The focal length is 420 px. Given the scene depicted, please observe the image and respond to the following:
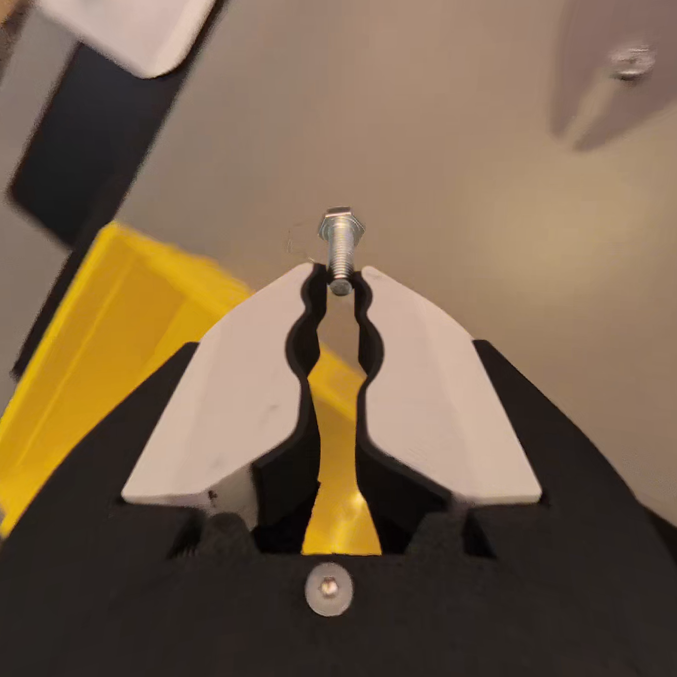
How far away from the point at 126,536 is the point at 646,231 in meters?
0.32

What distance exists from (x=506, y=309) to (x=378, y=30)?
0.22 metres

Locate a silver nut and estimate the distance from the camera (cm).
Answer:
[631,65], 24.5 cm

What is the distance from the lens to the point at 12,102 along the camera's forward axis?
1.219 ft

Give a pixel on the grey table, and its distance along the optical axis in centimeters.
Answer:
[491,178], 27.7 centimeters

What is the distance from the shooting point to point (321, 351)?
32.0 cm

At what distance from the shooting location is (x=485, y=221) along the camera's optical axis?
0.926 feet

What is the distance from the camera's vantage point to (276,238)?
32.3cm

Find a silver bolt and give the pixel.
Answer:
(340, 251)

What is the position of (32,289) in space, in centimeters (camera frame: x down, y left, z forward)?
(-5.0, 28.8, 39.3)

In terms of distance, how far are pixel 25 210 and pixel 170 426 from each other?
1.401 ft

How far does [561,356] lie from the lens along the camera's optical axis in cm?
28.3

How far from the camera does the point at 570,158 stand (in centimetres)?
26.3

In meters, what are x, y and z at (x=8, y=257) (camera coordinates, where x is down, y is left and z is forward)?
(-0.082, 0.315, 0.396)

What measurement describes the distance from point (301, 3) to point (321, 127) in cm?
9.6

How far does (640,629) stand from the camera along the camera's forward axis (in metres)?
0.05

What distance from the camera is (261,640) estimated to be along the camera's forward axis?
0.05m
